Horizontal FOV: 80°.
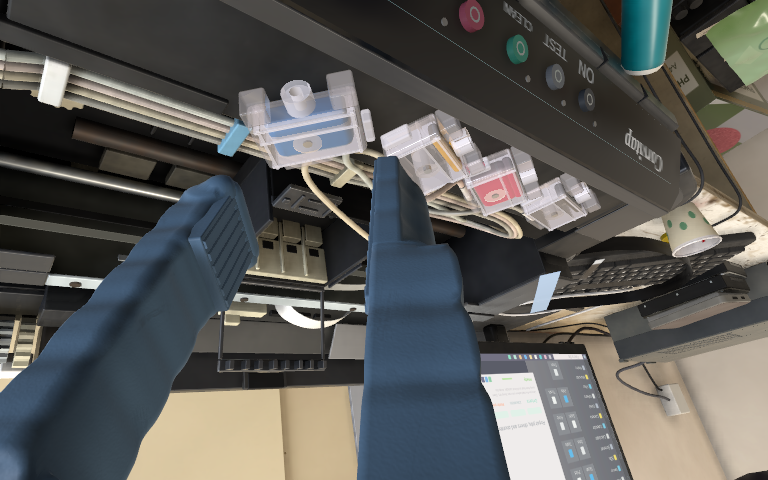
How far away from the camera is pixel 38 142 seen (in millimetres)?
253

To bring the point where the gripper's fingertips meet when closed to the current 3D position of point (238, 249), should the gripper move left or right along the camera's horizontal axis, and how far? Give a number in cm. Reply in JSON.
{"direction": "left", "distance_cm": 5.3}

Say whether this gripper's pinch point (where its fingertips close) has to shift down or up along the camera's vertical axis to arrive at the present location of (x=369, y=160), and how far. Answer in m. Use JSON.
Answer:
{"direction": "up", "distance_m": 0.022}

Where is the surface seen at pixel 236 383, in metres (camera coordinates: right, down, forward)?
(-0.116, 0.113, 0.361)

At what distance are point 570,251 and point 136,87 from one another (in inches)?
13.37

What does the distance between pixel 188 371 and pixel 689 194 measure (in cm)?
38.6

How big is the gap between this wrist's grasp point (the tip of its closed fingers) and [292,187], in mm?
57

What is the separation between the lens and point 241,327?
0.36m

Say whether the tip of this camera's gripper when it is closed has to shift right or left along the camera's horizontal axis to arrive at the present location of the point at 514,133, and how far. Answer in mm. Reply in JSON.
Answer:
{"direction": "right", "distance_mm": 57}

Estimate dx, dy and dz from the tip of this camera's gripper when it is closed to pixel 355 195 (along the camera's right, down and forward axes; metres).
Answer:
(-0.015, -0.010, 0.094)

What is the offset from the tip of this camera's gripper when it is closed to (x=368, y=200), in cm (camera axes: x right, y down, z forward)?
(-0.7, -0.7, 10.0)

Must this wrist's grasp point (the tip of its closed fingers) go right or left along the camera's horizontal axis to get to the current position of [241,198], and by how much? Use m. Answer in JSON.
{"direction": "left", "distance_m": 0.053}

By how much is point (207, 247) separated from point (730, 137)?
1580mm

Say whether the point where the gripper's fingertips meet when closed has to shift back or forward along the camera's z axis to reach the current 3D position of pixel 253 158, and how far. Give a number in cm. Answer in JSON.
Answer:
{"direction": "forward", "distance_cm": 7.3}

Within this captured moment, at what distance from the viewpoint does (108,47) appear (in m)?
0.15

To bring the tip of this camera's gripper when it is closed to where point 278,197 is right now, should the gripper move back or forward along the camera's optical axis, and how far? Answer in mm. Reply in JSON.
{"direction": "forward", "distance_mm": 43}

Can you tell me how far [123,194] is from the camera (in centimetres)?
28.3

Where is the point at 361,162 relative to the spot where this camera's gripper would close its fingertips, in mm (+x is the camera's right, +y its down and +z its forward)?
(-9, -21, 39)

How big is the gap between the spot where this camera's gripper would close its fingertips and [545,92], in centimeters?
8.4

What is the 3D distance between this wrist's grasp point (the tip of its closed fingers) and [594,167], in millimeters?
117
